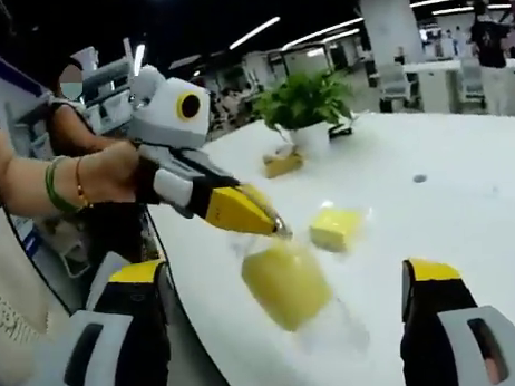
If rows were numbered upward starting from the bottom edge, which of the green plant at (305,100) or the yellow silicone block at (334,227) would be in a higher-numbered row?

the green plant

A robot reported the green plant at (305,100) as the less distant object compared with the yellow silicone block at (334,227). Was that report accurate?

no

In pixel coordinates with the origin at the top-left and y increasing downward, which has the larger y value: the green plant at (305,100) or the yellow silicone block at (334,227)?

the yellow silicone block

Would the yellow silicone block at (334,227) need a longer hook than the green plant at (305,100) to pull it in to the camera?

no

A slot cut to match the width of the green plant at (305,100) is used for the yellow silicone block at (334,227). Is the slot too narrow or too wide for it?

too wide

